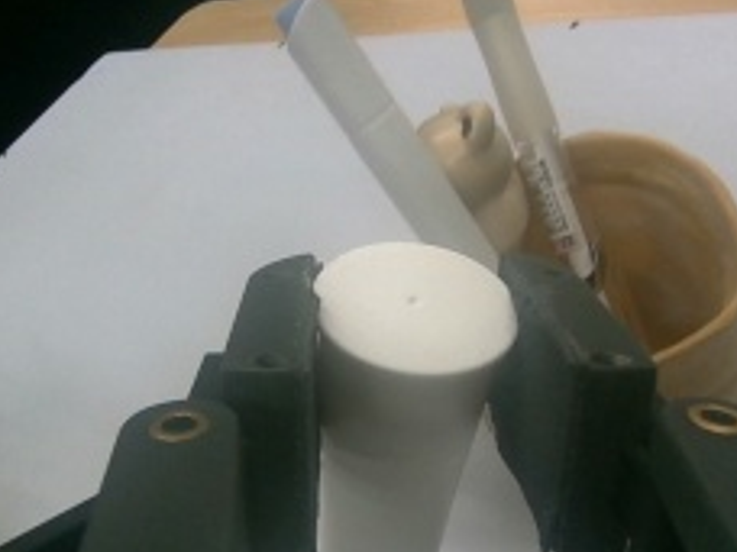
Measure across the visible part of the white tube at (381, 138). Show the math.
True span ≈ 1.2 cm
Opposite edges: (360, 153), (408, 120)
Span in pixels = sqrt((408 - 360)^2 + (153 - 120)^2) = 58 px
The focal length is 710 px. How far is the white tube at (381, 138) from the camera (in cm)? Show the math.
Distance from the camera = focal length * true span / span in pixels = 710 * 1.2 / 58 = 14.7 cm
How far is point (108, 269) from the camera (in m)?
0.37
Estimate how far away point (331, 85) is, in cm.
14.2
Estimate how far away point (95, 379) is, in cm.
31.9
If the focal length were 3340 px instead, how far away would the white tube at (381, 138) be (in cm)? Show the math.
Distance from the camera = focal length * true span / span in pixels = 3340 * 1.2 / 58 = 69.1 cm
